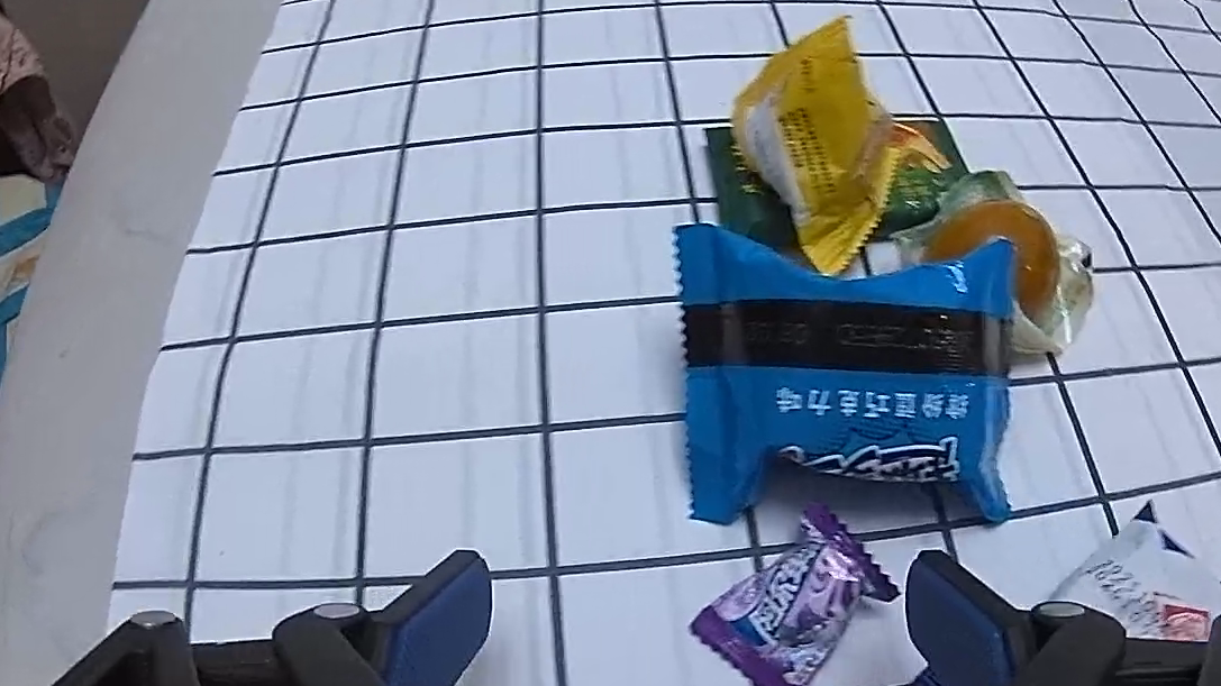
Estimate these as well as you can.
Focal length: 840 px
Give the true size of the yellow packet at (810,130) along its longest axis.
~0.057m
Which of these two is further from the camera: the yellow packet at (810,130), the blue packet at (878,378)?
The yellow packet
